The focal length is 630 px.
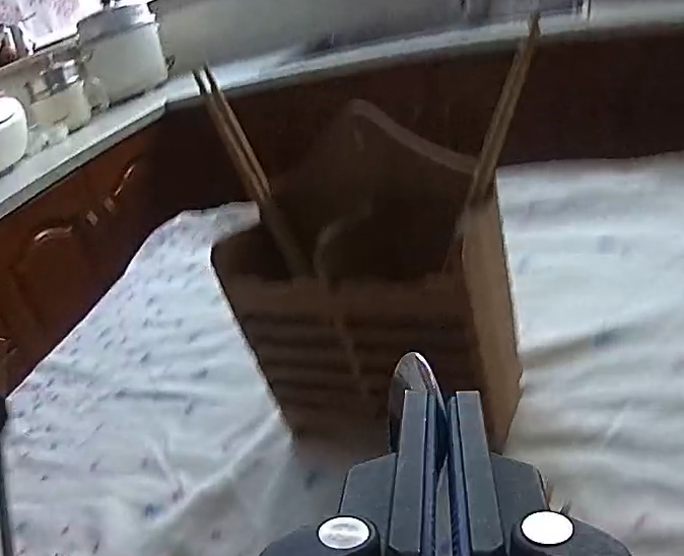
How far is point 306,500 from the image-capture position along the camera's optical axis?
1.128ft

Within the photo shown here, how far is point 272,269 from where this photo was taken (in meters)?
0.368

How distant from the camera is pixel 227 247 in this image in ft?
1.150

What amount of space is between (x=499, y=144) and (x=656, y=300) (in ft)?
0.631

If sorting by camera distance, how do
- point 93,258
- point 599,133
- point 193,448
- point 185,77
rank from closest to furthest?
point 193,448, point 599,133, point 93,258, point 185,77

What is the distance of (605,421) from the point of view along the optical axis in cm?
32.5

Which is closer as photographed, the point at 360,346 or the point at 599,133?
the point at 360,346

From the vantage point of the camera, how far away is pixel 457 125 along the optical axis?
133.8 cm

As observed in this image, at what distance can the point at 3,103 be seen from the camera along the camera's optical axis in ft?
4.397

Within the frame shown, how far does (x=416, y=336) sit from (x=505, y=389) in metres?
0.068

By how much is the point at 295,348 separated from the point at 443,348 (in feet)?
0.293

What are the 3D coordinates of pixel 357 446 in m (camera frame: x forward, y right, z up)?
(0.372, 0.008, -0.103)

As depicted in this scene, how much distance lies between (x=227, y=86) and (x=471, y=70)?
0.612m

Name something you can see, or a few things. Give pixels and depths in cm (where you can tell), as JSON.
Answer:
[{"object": "spoon", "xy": [420, 372]}, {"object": "metal utensil", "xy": [9, 545]}, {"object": "holder", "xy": [380, 322], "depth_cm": 31.4}]

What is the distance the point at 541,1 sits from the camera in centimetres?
149.3

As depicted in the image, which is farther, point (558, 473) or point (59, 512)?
point (59, 512)

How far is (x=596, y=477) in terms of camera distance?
0.295 m

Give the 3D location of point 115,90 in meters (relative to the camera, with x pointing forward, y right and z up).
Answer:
(1.781, -0.713, 0.560)
